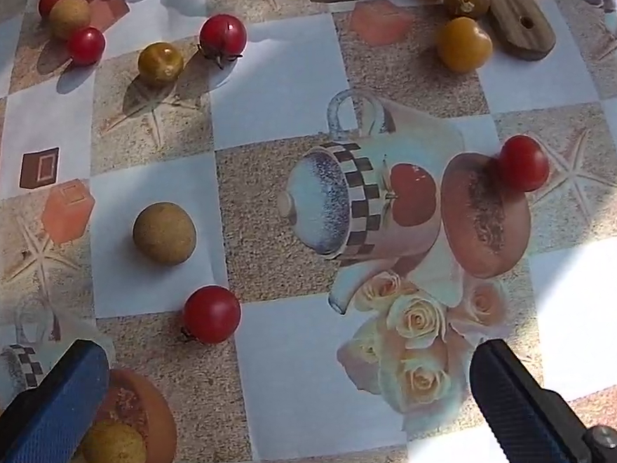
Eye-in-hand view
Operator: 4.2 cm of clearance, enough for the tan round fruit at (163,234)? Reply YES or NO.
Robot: YES
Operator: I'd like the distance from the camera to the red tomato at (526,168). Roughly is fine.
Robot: 15 cm
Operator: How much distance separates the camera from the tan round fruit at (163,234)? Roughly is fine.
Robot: 16 cm
